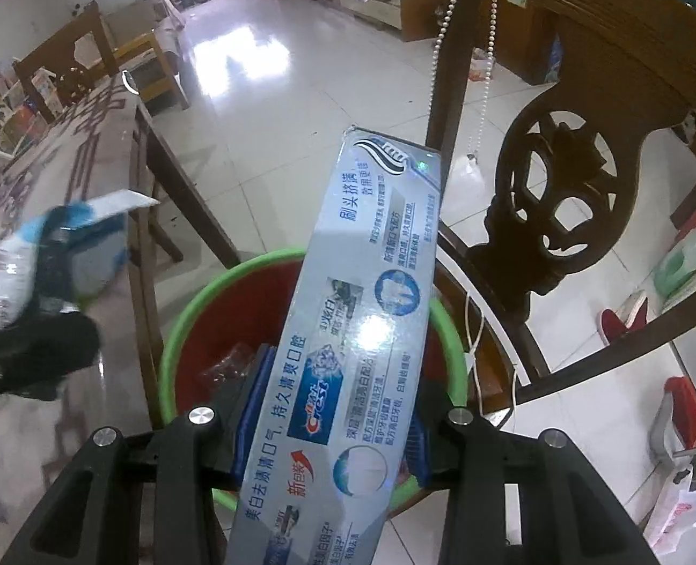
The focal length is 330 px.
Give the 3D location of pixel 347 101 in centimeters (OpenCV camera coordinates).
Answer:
(0.7, -91.8, 150.2)

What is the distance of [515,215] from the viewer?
0.353m

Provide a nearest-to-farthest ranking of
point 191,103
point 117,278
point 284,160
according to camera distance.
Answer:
point 117,278, point 284,160, point 191,103

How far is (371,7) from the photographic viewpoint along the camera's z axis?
1854 millimetres

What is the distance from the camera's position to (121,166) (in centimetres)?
31.8

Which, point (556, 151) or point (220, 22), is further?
point (220, 22)

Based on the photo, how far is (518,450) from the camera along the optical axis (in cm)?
6.7

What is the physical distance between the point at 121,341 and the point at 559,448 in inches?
10.82

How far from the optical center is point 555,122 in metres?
0.249

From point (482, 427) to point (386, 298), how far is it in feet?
0.142

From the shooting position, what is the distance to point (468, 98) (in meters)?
1.451

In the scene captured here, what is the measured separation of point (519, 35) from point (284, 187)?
1.652m

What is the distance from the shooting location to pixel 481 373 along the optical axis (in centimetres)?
47.9

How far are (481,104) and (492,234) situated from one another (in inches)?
55.60

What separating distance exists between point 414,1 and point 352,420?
245.3 centimetres

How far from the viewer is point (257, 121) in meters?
1.497

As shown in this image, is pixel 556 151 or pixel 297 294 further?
pixel 556 151

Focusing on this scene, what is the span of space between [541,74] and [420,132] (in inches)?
42.08

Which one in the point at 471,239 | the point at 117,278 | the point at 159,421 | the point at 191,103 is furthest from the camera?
the point at 191,103

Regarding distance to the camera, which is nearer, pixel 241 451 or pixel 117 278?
pixel 241 451

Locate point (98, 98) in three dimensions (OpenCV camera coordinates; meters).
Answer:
(-0.468, -0.347, 0.417)

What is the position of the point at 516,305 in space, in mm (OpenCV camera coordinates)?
(233, 32, 413)

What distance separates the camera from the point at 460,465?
0.065m
